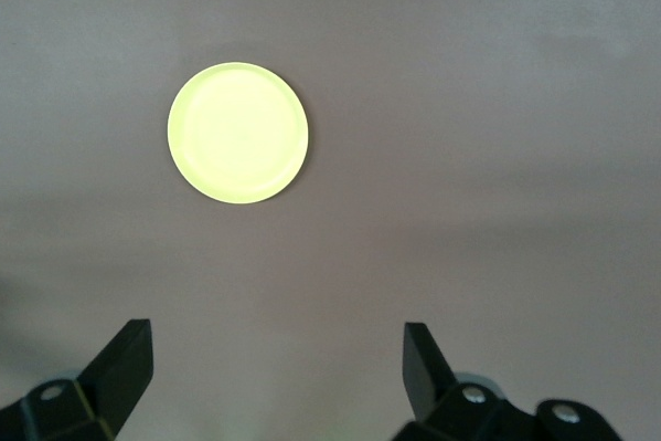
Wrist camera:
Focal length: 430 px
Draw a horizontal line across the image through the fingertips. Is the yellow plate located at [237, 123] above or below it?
above

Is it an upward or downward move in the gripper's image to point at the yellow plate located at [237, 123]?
up

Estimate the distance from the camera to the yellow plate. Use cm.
57.0 cm

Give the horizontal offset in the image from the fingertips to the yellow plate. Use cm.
left: 8.2 cm

